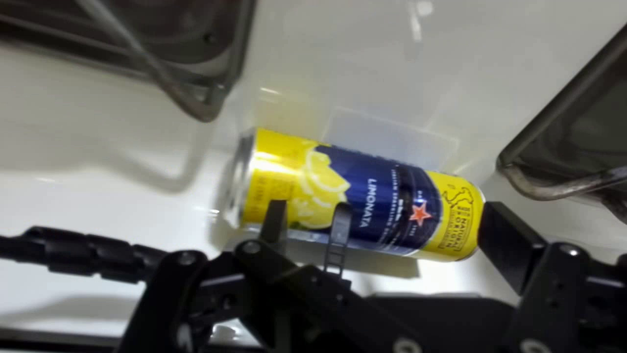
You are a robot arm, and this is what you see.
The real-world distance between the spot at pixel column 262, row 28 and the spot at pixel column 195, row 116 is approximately 52 mm.
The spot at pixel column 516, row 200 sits 267 mm from the camera.
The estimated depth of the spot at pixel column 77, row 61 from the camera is 177 mm.
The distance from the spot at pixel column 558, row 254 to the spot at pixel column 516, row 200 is 169 mm.
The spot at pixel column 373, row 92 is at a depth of 197 mm.
